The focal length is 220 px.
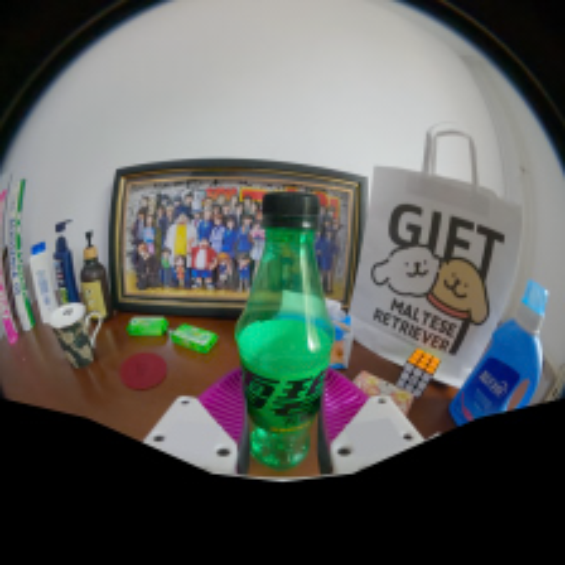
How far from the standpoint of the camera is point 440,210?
0.279 meters

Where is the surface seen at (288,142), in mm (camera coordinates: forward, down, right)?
(476, -350, 15)

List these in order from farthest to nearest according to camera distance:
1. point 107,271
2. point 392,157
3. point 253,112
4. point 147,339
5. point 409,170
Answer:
point 392,157 → point 107,271 → point 253,112 → point 147,339 → point 409,170

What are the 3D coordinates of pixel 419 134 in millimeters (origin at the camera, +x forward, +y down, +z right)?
(510, -505, 472)

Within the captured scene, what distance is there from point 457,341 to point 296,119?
61.1 centimetres

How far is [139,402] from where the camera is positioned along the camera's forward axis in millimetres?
226

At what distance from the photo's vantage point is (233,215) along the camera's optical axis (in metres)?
0.455

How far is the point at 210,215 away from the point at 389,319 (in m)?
0.420

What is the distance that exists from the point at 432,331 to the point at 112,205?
0.716 metres

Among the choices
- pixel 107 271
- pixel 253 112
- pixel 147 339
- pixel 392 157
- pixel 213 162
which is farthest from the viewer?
pixel 392 157

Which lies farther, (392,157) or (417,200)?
(392,157)

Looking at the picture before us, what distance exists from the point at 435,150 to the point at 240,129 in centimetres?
43.9

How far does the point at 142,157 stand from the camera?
41.5 centimetres

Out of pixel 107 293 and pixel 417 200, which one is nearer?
pixel 417 200

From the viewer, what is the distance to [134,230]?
420 millimetres

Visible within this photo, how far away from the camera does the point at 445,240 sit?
282mm

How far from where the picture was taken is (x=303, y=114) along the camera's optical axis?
17.85 inches

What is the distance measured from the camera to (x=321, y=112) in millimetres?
457

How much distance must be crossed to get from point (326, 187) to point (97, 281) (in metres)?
0.566

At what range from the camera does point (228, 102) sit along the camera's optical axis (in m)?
0.407

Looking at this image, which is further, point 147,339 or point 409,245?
point 147,339

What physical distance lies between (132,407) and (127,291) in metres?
0.319

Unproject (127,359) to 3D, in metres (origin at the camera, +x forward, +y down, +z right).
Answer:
(0.300, 0.138, -0.276)
